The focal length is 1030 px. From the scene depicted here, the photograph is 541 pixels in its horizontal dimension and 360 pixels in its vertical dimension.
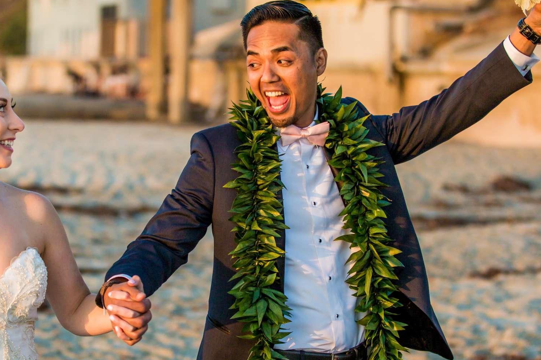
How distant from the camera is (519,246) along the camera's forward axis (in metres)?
13.0

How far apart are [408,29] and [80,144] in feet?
29.6

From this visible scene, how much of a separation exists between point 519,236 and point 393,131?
10.3 metres

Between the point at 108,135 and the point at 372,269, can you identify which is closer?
the point at 372,269

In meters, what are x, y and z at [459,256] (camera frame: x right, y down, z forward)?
(2.27, 0.91, 12.48)

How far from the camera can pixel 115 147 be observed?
21.1 metres

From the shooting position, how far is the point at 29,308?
11.4ft

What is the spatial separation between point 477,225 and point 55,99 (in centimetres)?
2839

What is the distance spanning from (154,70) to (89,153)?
45.9 feet

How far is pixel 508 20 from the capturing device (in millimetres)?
26392

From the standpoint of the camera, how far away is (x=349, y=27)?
97.5 feet

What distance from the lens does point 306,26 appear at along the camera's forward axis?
3.57 m

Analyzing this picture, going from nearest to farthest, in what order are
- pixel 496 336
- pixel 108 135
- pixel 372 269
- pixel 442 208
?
1. pixel 372 269
2. pixel 496 336
3. pixel 442 208
4. pixel 108 135

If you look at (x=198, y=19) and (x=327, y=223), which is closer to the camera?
(x=327, y=223)

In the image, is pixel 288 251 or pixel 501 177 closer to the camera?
pixel 288 251

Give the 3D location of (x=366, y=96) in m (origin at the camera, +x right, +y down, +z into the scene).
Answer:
(2.48, -2.16, 26.83)

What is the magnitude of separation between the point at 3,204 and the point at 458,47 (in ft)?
74.4

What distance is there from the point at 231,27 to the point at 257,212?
40040 mm

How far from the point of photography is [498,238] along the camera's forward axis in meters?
13.5

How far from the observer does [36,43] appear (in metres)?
59.7

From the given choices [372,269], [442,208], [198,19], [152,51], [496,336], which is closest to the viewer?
[372,269]

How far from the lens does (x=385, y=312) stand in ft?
11.5

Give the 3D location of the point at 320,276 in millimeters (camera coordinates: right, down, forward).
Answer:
(171, 326, 3500)
